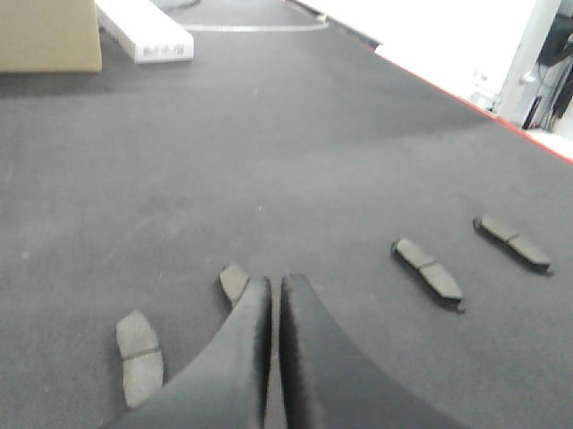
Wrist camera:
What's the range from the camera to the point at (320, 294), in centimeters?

The camera is 48.2 cm from the point at (320, 294).

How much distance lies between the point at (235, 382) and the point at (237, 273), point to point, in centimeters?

About 40.7 cm apart.

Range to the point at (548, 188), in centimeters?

73.5 cm.

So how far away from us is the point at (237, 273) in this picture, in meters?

I'd say 0.478 m.

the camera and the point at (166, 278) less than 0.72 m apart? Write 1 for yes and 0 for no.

1

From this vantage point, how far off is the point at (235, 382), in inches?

Somewhere near 3.0 in.

